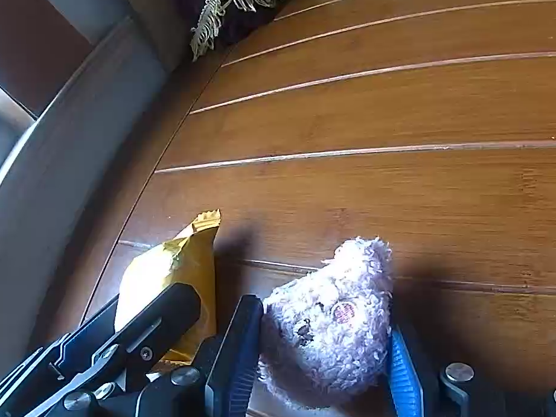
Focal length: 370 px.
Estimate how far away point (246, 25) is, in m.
0.337
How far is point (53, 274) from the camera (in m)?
0.288
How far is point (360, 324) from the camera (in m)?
0.096
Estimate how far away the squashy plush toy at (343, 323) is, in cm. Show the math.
True size ~ 3.7 cm
Opposite edges: (262, 320), (391, 326)
Size in the image = sqrt((391 - 262)**2 + (326 - 320)**2) = 129 px
Depth = focal length * true size / size in the image = 370 * 3.7 / 129 = 10.6 cm
